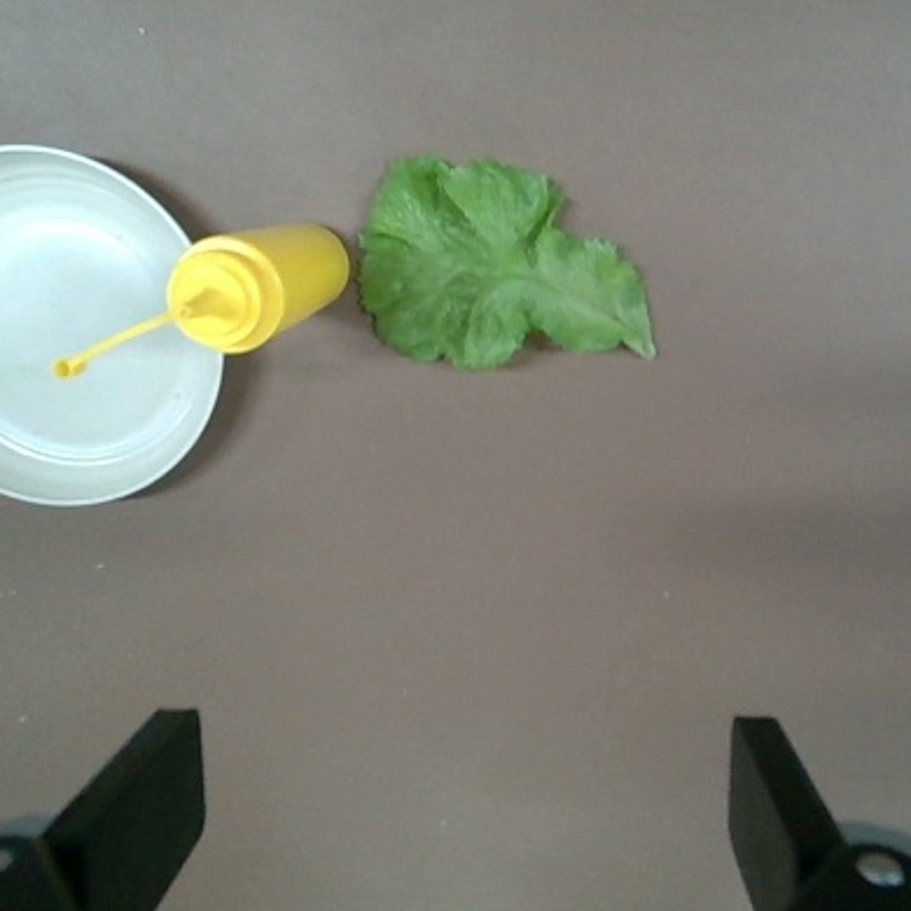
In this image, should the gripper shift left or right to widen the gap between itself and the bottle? right
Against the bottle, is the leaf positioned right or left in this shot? right
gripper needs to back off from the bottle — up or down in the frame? down
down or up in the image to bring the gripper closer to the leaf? up
